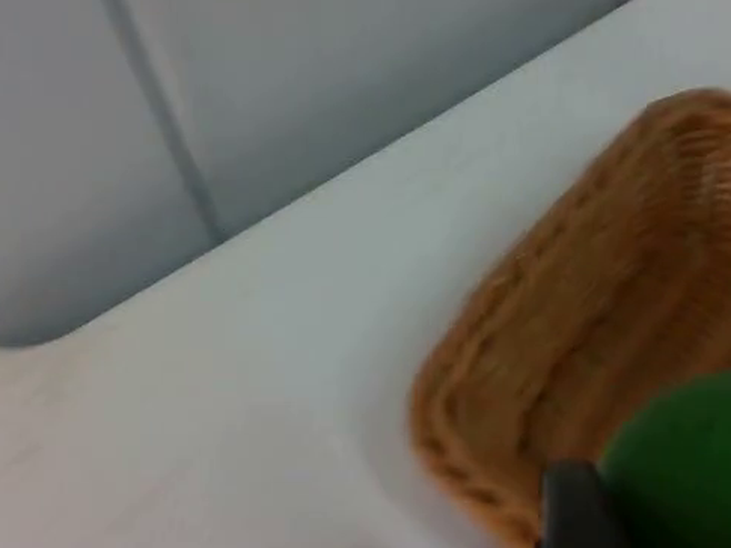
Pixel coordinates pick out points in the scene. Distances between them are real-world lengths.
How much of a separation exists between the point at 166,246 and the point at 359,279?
0.379ft

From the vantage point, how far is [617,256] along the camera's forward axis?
1.231 ft

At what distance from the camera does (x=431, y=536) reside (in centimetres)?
34.7

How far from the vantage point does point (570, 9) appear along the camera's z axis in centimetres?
51.6

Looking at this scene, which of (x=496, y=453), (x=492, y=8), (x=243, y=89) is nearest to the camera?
(x=496, y=453)

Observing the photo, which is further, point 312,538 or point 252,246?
point 252,246

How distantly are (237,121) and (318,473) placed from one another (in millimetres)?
168

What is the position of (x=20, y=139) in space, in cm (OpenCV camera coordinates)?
(-13.4, -5.2, 36.9)

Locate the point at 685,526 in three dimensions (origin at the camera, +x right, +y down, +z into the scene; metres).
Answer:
(0.035, 0.028, 0.101)

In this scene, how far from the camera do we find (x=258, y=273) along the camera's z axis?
0.416m

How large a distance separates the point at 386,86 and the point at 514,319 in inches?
7.04

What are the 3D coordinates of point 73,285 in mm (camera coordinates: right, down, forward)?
(-140, 5, 454)

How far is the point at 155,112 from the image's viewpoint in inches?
15.67

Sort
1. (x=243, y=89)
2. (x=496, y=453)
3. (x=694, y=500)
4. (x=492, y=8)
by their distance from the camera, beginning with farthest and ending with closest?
(x=492, y=8)
(x=243, y=89)
(x=496, y=453)
(x=694, y=500)

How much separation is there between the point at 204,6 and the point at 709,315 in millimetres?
236

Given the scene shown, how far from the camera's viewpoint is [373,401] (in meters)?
0.379

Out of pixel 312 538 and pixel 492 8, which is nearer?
pixel 312 538

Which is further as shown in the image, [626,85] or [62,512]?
[626,85]

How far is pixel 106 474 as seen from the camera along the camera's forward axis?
0.375m

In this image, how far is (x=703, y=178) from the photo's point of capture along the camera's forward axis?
36.3 centimetres

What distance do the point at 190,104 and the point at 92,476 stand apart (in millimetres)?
161

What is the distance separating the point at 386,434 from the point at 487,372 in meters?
0.053

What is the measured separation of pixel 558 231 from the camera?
13.70 inches
